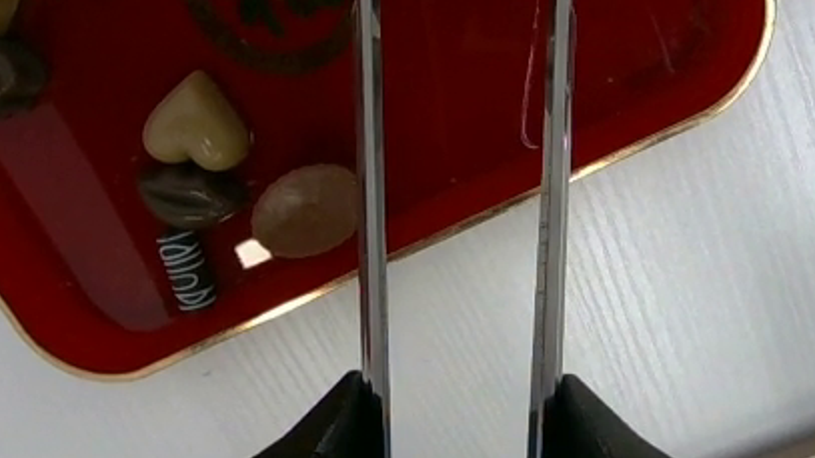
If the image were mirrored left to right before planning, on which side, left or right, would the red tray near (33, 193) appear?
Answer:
right
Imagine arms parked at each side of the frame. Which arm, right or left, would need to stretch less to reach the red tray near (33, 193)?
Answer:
left
